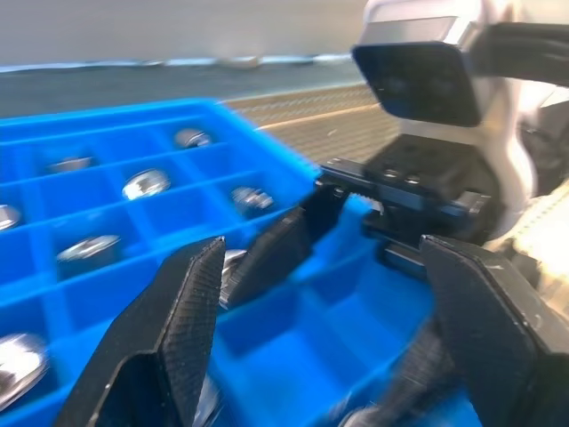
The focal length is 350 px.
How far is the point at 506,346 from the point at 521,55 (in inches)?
3.64

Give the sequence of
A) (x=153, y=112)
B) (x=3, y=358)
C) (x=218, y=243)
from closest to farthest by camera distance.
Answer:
(x=218, y=243)
(x=3, y=358)
(x=153, y=112)

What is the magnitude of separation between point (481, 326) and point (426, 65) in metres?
0.086

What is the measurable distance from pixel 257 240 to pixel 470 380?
104 mm

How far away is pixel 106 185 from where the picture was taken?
0.264 metres

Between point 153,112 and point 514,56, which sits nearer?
point 514,56

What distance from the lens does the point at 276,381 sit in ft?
0.576

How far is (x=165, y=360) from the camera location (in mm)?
62

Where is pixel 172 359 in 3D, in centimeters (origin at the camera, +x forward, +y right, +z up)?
(6.5, -2.1, -2.6)

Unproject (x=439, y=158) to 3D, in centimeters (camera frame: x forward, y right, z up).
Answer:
(14.2, 6.2, 2.4)

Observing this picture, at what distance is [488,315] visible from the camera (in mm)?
71

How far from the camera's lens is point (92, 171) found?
0.841 ft

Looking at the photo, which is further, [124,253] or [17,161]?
[17,161]

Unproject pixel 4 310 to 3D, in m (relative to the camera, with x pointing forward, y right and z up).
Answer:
(0.156, -0.127, -0.042)

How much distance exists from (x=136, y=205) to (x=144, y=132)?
113 mm

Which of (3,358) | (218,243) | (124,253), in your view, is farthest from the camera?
(124,253)

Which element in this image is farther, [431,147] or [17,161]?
[17,161]

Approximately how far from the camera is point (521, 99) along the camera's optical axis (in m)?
0.130

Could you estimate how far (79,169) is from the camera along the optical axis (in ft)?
0.829

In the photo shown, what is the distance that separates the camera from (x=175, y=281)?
0.075m

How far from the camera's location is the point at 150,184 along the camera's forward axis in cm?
26.1

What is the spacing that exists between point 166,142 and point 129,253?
0.129 metres

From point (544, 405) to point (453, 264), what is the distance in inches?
1.29
